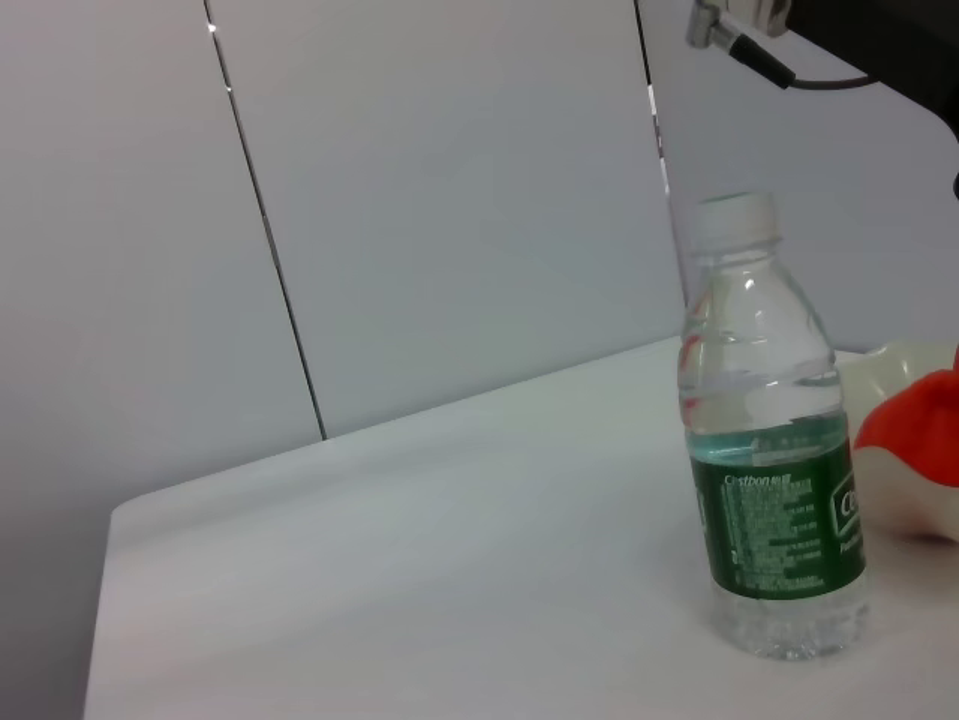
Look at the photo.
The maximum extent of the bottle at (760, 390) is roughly 6.9 inches.
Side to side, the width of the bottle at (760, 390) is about 2.3 inches.
